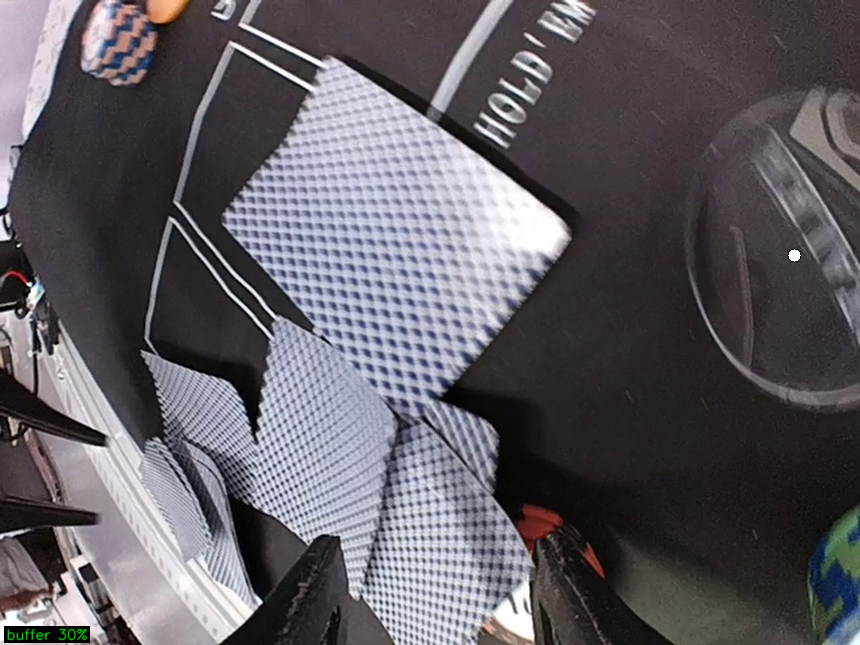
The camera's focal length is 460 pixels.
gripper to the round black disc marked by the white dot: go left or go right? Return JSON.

{"value": "right"}

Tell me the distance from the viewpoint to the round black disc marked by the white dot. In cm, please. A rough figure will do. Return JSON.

{"value_cm": 7}

